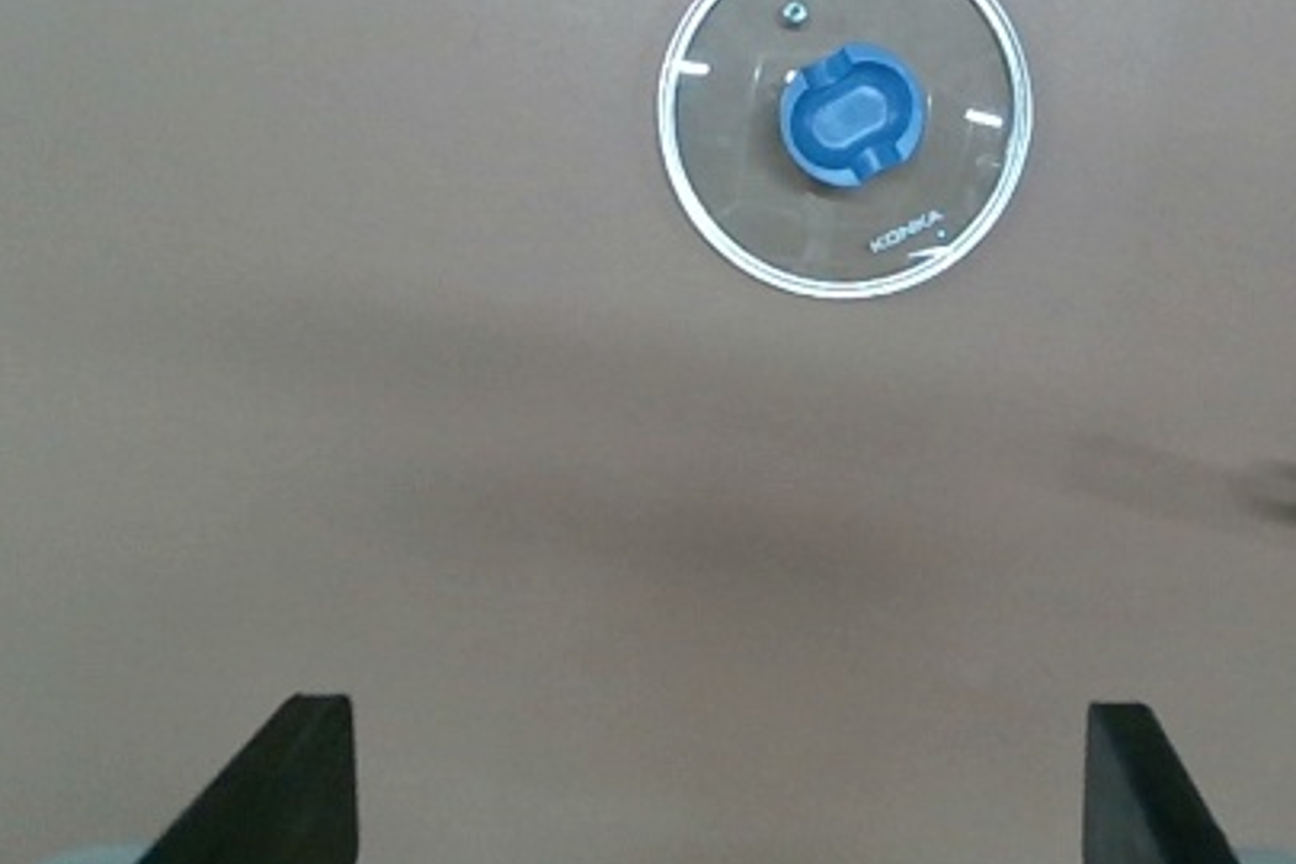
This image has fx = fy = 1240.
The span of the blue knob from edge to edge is 2.3 inches.
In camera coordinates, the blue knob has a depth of 20.6 inches.
